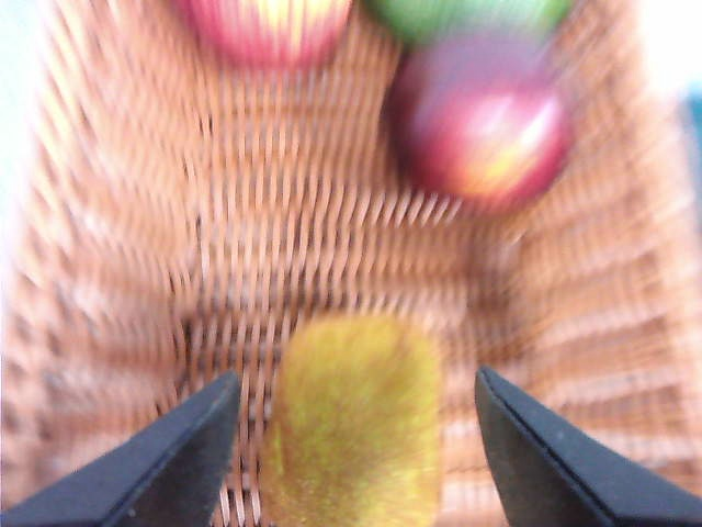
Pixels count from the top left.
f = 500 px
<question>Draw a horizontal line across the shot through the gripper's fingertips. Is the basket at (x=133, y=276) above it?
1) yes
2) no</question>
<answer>1</answer>
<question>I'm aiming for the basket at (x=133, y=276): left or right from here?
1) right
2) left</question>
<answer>2</answer>
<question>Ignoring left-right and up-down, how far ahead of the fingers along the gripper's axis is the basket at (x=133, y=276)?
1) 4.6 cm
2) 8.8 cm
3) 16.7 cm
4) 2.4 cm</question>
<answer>1</answer>
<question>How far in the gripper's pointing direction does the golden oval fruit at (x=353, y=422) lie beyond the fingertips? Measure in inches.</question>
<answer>0.4 in</answer>
